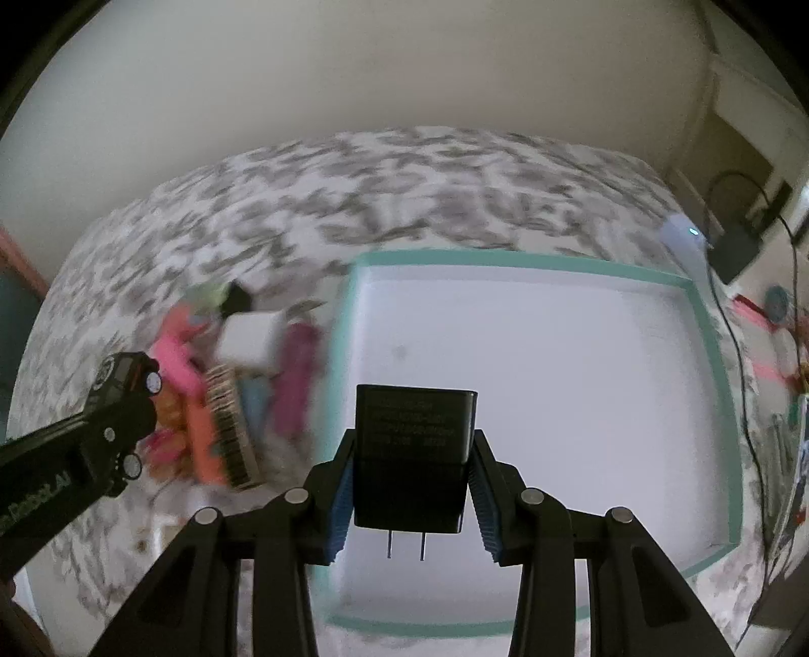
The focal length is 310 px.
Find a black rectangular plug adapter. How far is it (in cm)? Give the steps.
Location: (414, 434)
Endpoints: (354, 456), (467, 463)
Span in the image = sqrt((467 - 354)**2 + (463 - 456)**2) = 113 px
True span ~ 3.7 cm
Depth = focal length * true span / span in the image = 310 * 3.7 / 113 = 10.2 cm
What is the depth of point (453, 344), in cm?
20.4
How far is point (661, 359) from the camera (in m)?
0.187
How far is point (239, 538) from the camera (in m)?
0.060
